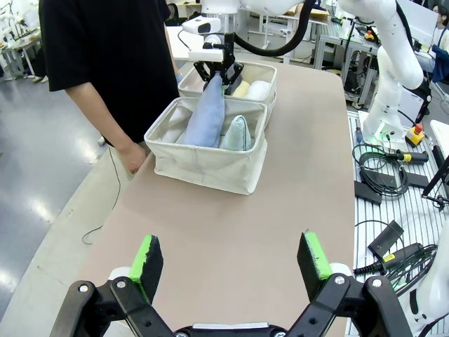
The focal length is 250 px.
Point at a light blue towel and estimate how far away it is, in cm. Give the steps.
Pixel: (203, 130)
Edges: (196, 107), (224, 114)
Apparent span = √((224 − 196)² + (114 − 107)²) = 29 px
True span ≈ 7.3 cm
Distance from the camera = focal length × true span ÷ apparent span = 250 × 7.3 ÷ 29 = 62.9 cm
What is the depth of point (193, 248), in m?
0.538
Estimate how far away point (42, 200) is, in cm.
172.3
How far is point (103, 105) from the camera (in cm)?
68.3
